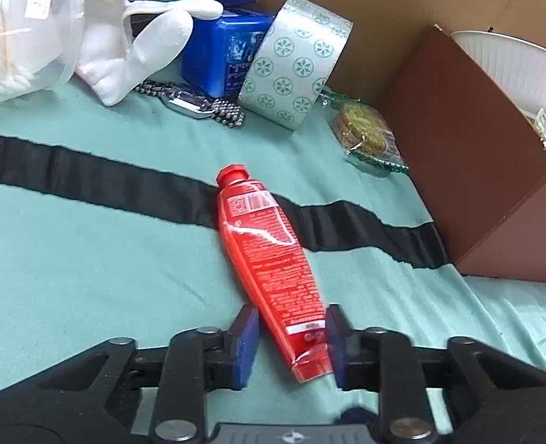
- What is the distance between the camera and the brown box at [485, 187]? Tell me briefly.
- Around 8.6 inches.
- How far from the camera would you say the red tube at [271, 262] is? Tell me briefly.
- Its depth is about 6.5 inches.
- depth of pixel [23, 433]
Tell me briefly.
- Approximately 2.1 inches.
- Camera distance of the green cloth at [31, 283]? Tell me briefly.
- Close to 5.2 inches.
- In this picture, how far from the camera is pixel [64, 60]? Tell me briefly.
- 6.9 inches, roughly.
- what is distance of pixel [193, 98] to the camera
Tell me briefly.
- I'd say 9.3 inches.
